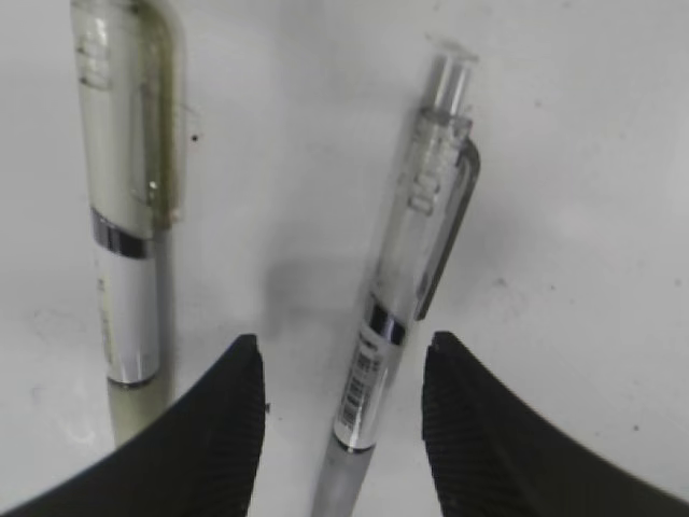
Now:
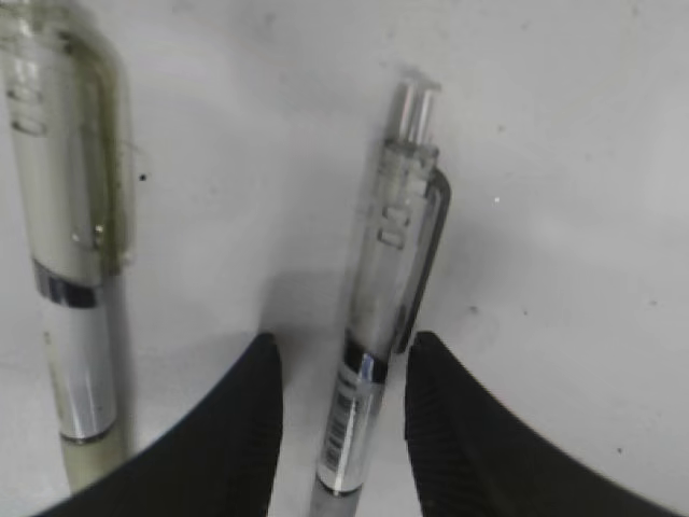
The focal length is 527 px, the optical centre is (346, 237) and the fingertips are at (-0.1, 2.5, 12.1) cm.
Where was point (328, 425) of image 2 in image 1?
[347, 384]
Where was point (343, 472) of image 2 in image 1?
[359, 429]
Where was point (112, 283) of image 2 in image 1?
[162, 238]
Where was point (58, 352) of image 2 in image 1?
[110, 299]
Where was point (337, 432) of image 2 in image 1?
[355, 390]
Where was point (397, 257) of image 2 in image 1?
[425, 224]
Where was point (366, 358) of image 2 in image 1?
[387, 319]
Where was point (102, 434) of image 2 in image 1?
[146, 381]
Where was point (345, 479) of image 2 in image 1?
[360, 437]
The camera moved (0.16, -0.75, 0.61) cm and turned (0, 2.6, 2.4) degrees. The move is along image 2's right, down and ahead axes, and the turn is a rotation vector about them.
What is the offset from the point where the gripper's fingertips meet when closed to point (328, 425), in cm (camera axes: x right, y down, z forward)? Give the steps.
Match in image 1: (347, 384)
Lens distortion: small
Corrected for the turn = (347, 384) rotated by (0, -2.6, -2.4) degrees = (329, 384)
Shift in y = 384 - 425 = -41 px
Pixels from centre = 384 - 237 = 147 px
Depth = (focal length * move down - pixels from centre * move ahead) / shift = (527 * (-0.75) - 147 * 0.61) / (-41) = (-395.25 - 89.67) / (-41) = -484.92 / (-41) = 11.8 cm
Right of the camera = (x - centre x) * depth / focal length = (328 - 346) * 11.8 / 527 = -0.4 cm
Down from the camera = (y - centre y) * depth / focal length = (425 - 237) * 11.8 / 527 = 4.2 cm
Offset = (right, down, depth) - fingertips = (-0.4, 4.2, 11.8) - (-0.1, 2.5, 12.1) = (-0.3, 1.7, -0.3) cm
Between the fingers? maybe
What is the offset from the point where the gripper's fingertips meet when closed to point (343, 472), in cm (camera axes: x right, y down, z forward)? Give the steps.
Match in image 1: (359, 429)
Lens distortion: small
Corrected for the turn = (359, 429) rotated by (0, -2.6, -2.4) degrees = (343, 429)
Shift in y = 429 - 472 = -43 px
Pixels from centre = 429 - 237 = 192 px
Depth = (focal length * move down - pixels from centre * move ahead) / shift = (527 * (-0.75) - 192 * 0.61) / (-43) = (-395.25 - 117.12) / (-43) = -512.37 / (-43) = 11.9 cm
Right of the camera = (x - centre x) * depth / focal length = (343 - 346) * 11.9 / 527 = -0.1 cm
Down from the camera = (y - centre y) * depth / focal length = (472 - 237) * 11.9 / 527 = 5.3 cm
Offset = (right, down, depth) - fingertips = (-0.1, 5.3, 11.9) - (-0.1, 2.5, 12.1) = (0.0, 2.8, -0.2) cm
Between the fingers? no
